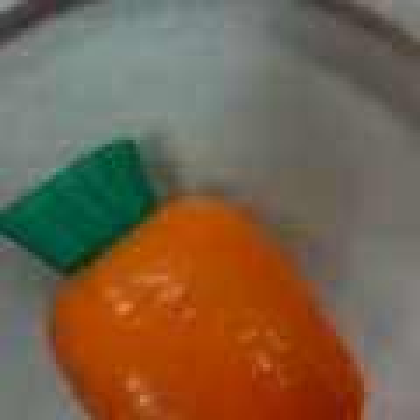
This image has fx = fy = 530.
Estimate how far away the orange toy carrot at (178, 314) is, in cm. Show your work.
True span: about 3.0 cm
Opposite edges: (72, 381), (273, 255)
Apparent span = sqrt((273 - 72)^2 + (381 - 255)^2) = 237 px
Depth = focal length * true span / apparent span = 530 * 3.0 / 237 = 6.7 cm
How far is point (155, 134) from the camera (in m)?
0.084
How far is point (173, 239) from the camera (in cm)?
6.6
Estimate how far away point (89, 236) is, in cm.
6.7
